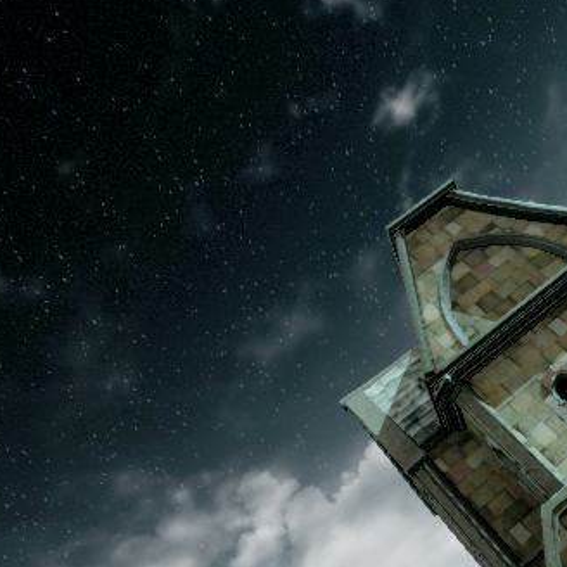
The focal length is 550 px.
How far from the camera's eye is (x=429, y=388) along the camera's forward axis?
1284 centimetres

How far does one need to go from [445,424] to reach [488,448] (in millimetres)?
1332

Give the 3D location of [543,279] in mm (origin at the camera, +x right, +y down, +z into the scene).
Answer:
(6918, -148, 13667)

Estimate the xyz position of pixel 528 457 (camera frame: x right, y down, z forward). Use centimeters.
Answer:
(543, 378, 1094)

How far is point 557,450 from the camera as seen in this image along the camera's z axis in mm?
10856

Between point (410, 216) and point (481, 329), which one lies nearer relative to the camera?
point (481, 329)

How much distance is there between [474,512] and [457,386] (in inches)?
138

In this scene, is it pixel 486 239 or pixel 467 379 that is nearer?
pixel 467 379

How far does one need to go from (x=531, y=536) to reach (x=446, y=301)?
20.9ft

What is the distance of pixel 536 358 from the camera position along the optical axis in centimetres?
1238

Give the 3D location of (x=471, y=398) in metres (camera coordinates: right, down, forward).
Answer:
(4.55, 2.72, 12.33)

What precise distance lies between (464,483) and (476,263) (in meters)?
6.03

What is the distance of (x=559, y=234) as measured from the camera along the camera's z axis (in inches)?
551

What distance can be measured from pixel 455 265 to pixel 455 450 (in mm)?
5171

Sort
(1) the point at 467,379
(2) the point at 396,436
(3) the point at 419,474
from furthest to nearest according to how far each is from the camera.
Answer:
(2) the point at 396,436 > (3) the point at 419,474 > (1) the point at 467,379

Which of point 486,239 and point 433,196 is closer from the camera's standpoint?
point 486,239

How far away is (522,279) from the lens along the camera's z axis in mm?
13925

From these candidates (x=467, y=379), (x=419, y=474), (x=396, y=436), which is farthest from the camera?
(x=396, y=436)

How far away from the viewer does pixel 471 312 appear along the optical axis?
13.9m

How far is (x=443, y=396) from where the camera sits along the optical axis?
12724 mm

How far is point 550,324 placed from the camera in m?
12.8

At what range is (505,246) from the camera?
14808 millimetres

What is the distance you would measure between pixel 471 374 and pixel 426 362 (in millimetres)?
1202
